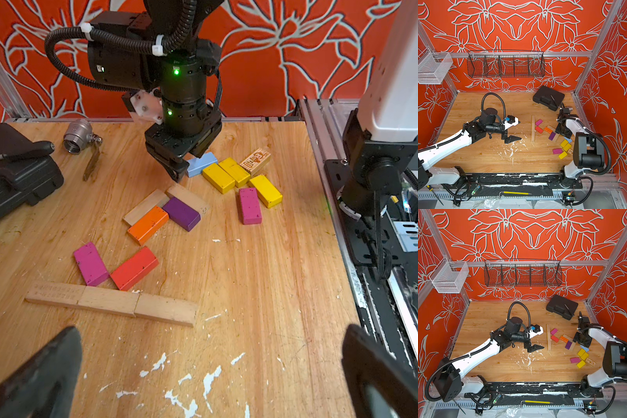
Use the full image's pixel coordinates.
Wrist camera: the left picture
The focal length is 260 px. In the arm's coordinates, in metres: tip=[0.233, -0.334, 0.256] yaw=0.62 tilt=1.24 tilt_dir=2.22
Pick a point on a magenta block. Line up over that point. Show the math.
Magenta block: at (90, 263)
Going straight down, the gripper lands at: (229, 417)
Gap right in the picture ≈ -0.188 m
Gap up in the picture ≈ 0.159 m
Picture right, in the arm's axes = (cos(yaw), sin(yaw)) = (cos(0.62), sin(0.62)) = (0.814, 0.581)
Picture up, in the arm's axes = (-sin(yaw), cos(yaw)) = (-0.581, 0.814)
Move = gap right × picture right + gap up × picture up = -0.188 × (0.814, 0.581) + 0.159 × (-0.581, 0.814) = (-0.245, 0.020) m
New position = tip + move = (0.233, -0.334) + (-0.245, 0.020) = (-0.012, -0.314) m
Distance to move = √((-0.245)² + 0.020²) = 0.246 m
Lined up to begin with (within 0.02 m)? 0.246 ≥ 0.02, so no
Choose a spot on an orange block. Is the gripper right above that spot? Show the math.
Orange block: at (147, 224)
Going straight down, the gripper lands at: (229, 417)
Gap right in the picture ≈ -0.116 m
Gap up in the picture ≈ 0.220 m
Picture right, in the arm's axes = (cos(yaw), sin(yaw)) = (cos(0.62), sin(0.62)) = (0.814, 0.581)
Picture up, in the arm's axes = (-sin(yaw), cos(yaw)) = (-0.581, 0.814)
Move = gap right × picture right + gap up × picture up = -0.116 × (0.814, 0.581) + 0.220 × (-0.581, 0.814) = (-0.222, 0.112) m
New position = tip + move = (0.233, -0.334) + (-0.222, 0.112) = (0.011, -0.222) m
Distance to move = √((-0.222)² + 0.112²) = 0.249 m
Lined up (within 0.02 m)? 0.249 ≥ 0.02, so no
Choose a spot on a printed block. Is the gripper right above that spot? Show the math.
Printed block: at (255, 160)
Going straight down, the gripper lands at: (229, 417)
Gap right in the picture ≈ 0.067 m
Gap up in the picture ≈ 0.347 m
Picture right, in the arm's axes = (cos(yaw), sin(yaw)) = (cos(0.62), sin(0.62)) = (0.814, 0.581)
Picture up, in the arm's axes = (-sin(yaw), cos(yaw)) = (-0.581, 0.814)
Move = gap right × picture right + gap up × picture up = 0.067 × (0.814, 0.581) + 0.347 × (-0.581, 0.814) = (-0.147, 0.321) m
New position = tip + move = (0.233, -0.334) + (-0.147, 0.321) = (0.086, -0.013) m
Distance to move = √((-0.147)² + 0.321²) = 0.353 m
Lined up (within 0.02 m)? 0.353 ≥ 0.02, so no
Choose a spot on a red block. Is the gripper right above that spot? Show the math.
Red block: at (134, 268)
Going straight down, the gripper lands at: (229, 417)
Gap right in the picture ≈ -0.123 m
Gap up in the picture ≈ 0.151 m
Picture right, in the arm's axes = (cos(yaw), sin(yaw)) = (cos(0.62), sin(0.62)) = (0.814, 0.581)
Picture up, in the arm's axes = (-sin(yaw), cos(yaw)) = (-0.581, 0.814)
Move = gap right × picture right + gap up × picture up = -0.123 × (0.814, 0.581) + 0.151 × (-0.581, 0.814) = (-0.188, 0.051) m
New position = tip + move = (0.233, -0.334) + (-0.188, 0.051) = (0.045, -0.283) m
Distance to move = √((-0.188)² + 0.051²) = 0.195 m
Lined up (within 0.02 m)? 0.195 ≥ 0.02, so no
